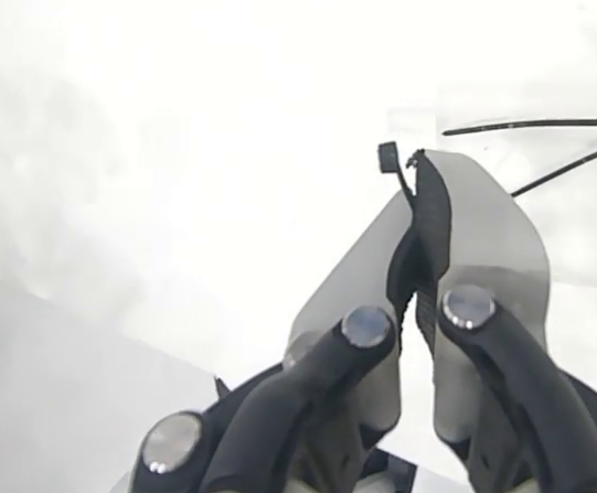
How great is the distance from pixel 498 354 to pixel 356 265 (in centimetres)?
3.9

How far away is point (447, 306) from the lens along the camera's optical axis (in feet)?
0.278

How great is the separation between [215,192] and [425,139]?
13.5cm

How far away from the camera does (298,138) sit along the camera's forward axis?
0.249m

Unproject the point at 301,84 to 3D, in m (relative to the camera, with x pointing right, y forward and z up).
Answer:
(0.006, 0.233, 0.077)

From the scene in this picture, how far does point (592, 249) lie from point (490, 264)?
0.127m

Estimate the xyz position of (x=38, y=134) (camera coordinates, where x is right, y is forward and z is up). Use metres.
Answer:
(-0.159, 0.370, 0.077)

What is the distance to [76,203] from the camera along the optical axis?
38.2 cm

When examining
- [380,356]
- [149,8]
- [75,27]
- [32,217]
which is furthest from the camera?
[32,217]

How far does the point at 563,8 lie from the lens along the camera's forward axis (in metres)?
0.153

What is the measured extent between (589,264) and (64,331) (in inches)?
81.93

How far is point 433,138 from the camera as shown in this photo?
0.206 meters

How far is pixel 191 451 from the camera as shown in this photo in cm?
7.8

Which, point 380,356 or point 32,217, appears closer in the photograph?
point 380,356

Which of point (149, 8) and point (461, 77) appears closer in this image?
point (461, 77)

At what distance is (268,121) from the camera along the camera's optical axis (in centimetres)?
25.5

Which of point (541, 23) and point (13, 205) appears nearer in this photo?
point (541, 23)

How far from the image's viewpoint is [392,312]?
0.093m

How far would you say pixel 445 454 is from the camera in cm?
29.5

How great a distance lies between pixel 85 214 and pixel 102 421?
2088 millimetres

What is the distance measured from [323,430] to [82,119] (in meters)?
0.306

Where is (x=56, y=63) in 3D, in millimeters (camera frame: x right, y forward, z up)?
(-133, 326, 110)

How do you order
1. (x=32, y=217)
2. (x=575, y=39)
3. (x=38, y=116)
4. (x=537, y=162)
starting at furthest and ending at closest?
(x=32, y=217) → (x=38, y=116) → (x=537, y=162) → (x=575, y=39)
